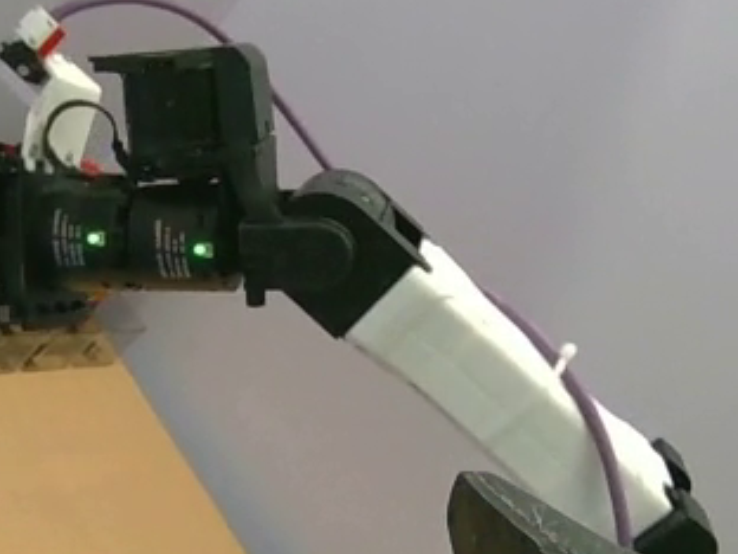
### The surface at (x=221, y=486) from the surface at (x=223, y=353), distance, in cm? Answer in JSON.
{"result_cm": 14.6}

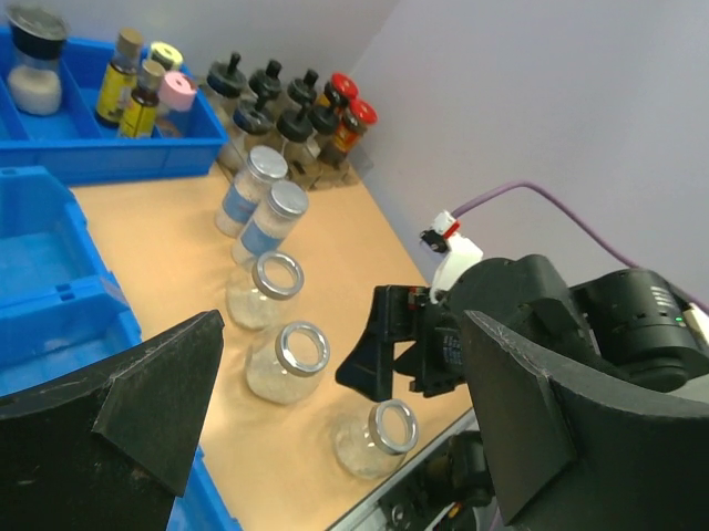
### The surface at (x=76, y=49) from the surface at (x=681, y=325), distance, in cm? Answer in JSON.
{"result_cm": 76.5}

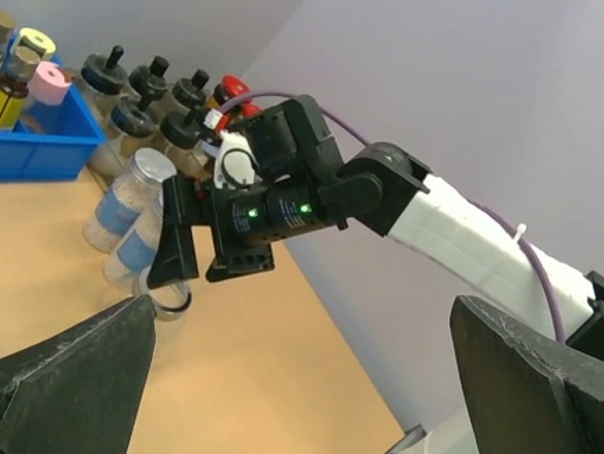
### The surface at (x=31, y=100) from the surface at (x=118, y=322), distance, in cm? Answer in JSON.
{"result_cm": 67.1}

